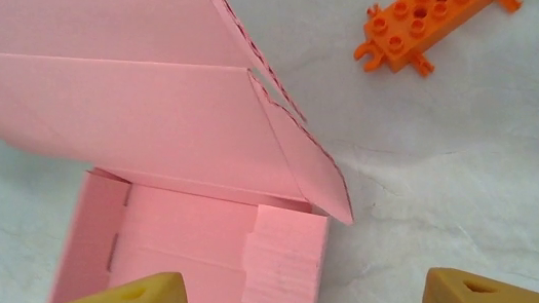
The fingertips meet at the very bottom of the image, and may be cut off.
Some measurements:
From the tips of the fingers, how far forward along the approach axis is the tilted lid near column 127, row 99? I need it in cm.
Approx. 8.8 centimetres.

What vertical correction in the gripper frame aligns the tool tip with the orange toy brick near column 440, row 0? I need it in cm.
For the arm to point straight at the orange toy brick near column 440, row 0, its up/down shift in the gripper's own frame is 4.1 centimetres up.

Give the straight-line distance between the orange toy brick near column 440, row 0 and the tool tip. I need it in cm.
Around 21.5 centimetres to the orange toy brick near column 440, row 0.

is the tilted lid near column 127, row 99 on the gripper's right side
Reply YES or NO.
NO

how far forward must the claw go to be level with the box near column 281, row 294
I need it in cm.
The box near column 281, row 294: 7.9 centimetres.

